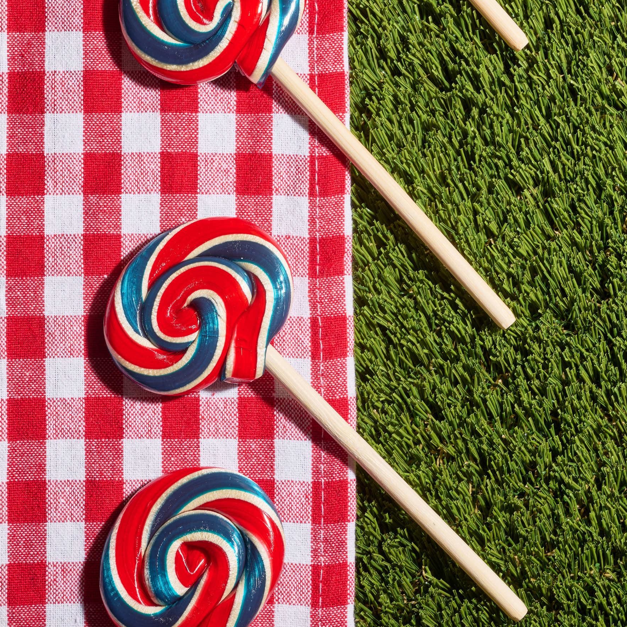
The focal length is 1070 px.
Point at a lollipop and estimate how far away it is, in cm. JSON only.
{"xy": [230, 337], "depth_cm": 30.5}
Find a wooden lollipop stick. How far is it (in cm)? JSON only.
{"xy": [396, 488], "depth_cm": 31.8}
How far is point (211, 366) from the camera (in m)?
0.305
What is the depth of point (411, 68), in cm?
33.8
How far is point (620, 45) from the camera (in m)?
0.341
